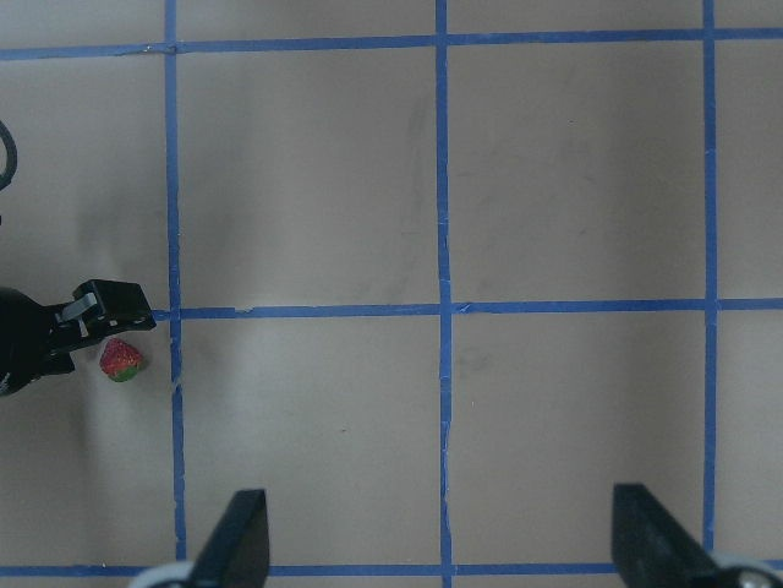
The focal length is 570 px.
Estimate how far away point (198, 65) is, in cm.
50.4
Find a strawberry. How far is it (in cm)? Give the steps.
Position in the image: (120, 360)
Opposite edges: (106, 347), (133, 374)
Apparent size = √((133 - 106)² + (374 - 347)²) = 38 px
True size ≈ 3.3 cm
Depth = focal length · true size / apparent size = 570 · 3.3 / 38 = 49.5 cm
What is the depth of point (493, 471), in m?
0.51
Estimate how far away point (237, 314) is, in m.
0.51
